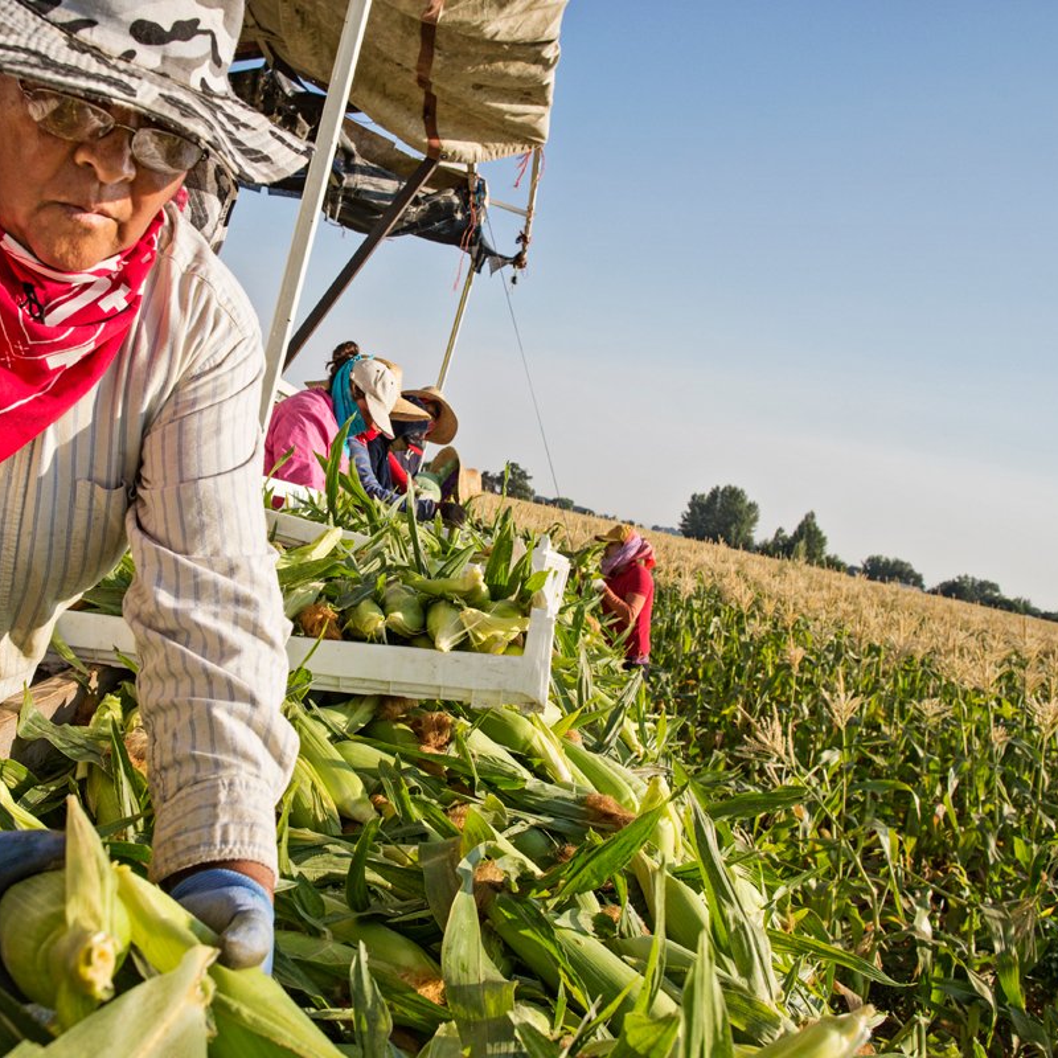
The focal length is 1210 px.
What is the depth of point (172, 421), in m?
1.032
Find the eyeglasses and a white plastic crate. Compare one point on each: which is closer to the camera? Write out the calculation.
Eyeglasses: at (103, 124), depth ≈ 88.4 cm
White plastic crate: at (376, 655), depth ≈ 126.9 cm
Compare the depths: 88.4 < 126.9
Closer: eyeglasses
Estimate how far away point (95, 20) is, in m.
0.889
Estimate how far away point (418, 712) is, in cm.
130.1
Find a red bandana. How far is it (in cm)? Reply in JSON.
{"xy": [15, 319], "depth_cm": 94.9}
